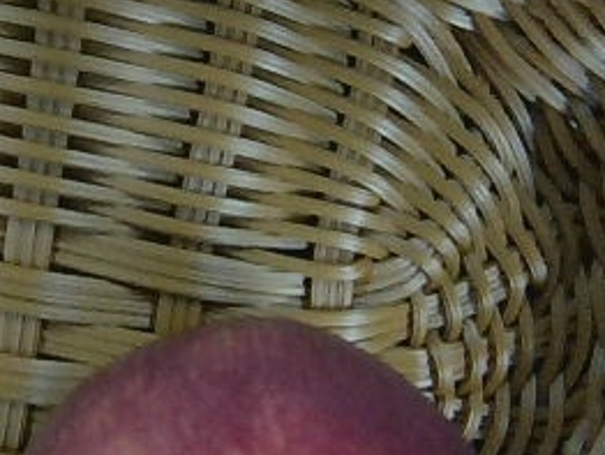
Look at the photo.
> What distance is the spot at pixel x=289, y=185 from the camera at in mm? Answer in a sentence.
The spot at pixel x=289, y=185 sits about 208 millimeters away.
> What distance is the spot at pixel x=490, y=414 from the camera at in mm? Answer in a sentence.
The spot at pixel x=490, y=414 sits about 232 millimeters away.
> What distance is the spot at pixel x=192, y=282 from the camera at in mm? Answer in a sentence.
The spot at pixel x=192, y=282 sits about 207 millimeters away.
